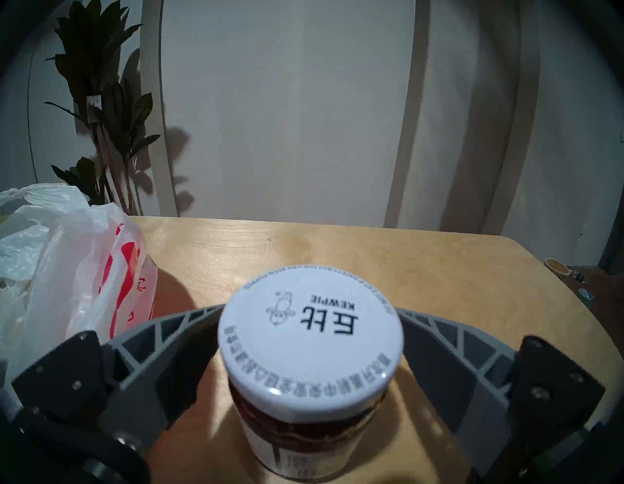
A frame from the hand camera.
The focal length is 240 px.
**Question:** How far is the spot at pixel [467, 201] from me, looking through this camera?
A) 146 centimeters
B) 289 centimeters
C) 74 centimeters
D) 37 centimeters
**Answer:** A

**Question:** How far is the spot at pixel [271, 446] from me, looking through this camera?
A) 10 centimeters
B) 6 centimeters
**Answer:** B

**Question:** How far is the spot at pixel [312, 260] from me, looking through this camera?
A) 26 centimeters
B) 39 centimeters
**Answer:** A

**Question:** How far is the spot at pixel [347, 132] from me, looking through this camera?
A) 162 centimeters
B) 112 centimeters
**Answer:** B

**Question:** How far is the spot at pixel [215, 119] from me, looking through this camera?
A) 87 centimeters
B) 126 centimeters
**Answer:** B

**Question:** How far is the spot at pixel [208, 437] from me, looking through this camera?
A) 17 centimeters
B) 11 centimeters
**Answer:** B

